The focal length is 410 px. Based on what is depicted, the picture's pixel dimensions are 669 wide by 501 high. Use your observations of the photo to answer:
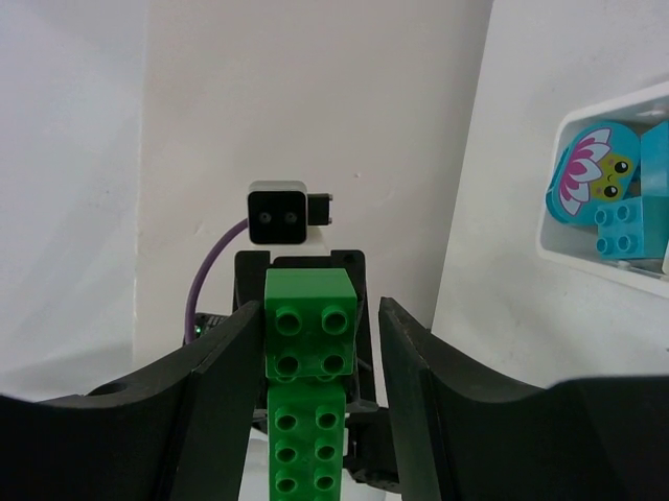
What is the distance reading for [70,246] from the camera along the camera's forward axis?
792 millimetres

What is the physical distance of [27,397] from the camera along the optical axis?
85.9 cm

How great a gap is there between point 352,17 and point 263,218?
541mm

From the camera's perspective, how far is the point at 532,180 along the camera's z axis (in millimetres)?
433

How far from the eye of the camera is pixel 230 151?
28.19 inches

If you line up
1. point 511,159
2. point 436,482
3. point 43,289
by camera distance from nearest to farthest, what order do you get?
point 436,482
point 511,159
point 43,289

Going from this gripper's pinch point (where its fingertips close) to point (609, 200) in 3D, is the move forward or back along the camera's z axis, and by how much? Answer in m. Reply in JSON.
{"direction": "forward", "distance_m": 0.094}

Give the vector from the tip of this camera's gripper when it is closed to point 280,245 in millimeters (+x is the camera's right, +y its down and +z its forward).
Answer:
(-35, -25, 148)

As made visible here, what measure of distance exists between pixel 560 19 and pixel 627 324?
31.4cm

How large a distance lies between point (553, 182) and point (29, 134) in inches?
34.12

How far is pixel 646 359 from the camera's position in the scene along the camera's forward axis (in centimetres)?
25.9

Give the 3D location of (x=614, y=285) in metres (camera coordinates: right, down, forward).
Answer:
(0.200, 0.023, 0.294)

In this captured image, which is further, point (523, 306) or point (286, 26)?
point (286, 26)

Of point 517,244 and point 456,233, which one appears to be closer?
point 517,244

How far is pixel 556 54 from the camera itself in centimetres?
41.1

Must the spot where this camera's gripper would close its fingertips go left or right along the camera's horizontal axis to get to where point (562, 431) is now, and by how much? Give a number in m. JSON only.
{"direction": "right", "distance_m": 0.025}

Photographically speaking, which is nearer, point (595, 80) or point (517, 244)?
point (595, 80)

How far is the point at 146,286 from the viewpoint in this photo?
30.13 inches

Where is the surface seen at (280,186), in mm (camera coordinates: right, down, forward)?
(-38, -46, 282)

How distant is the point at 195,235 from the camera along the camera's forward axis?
747mm

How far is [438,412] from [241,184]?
2.315ft

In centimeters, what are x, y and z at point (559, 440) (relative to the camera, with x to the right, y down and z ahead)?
(1.9, 1.6, 3.6)

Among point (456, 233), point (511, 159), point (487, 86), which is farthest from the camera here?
point (456, 233)

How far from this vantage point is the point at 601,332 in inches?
11.92

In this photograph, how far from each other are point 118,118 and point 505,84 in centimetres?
65.1

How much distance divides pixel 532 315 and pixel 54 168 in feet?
2.726

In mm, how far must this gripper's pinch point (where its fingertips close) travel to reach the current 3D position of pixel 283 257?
137
